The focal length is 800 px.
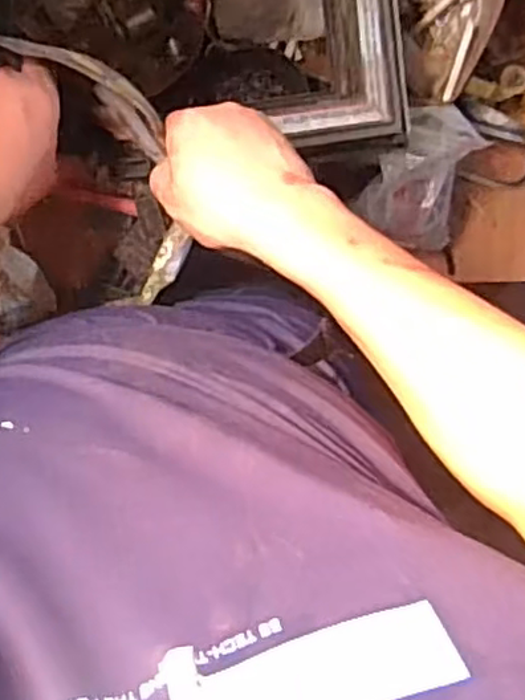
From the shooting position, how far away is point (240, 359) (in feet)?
1.335

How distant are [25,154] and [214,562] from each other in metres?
0.339

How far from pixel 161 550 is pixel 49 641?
0.145ft

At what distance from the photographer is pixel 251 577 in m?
0.253

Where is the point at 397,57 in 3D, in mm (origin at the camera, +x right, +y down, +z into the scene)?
(137, -302, 824)

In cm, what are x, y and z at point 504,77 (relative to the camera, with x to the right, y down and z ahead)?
(29.4, -33.5, 99.2)

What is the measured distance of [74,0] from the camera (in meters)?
0.950

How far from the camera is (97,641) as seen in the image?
24.9cm

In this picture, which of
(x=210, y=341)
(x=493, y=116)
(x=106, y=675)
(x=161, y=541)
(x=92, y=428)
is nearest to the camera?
(x=106, y=675)

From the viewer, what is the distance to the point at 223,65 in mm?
950

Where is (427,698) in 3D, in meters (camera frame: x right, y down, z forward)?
(0.041, 0.088, 0.214)

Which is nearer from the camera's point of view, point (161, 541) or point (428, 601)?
point (428, 601)

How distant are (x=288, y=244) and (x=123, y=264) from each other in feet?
0.575

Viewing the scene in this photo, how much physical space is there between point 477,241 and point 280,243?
64.7 centimetres

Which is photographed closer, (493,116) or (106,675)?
(106,675)

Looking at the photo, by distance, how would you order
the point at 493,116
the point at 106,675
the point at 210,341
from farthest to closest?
the point at 493,116, the point at 210,341, the point at 106,675

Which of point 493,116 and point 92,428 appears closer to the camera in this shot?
point 92,428

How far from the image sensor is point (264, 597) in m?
0.246

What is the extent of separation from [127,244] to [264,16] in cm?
46.2

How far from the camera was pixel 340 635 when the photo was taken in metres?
0.233

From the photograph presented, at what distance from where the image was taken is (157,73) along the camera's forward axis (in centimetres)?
96.8

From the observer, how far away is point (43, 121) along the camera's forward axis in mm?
511
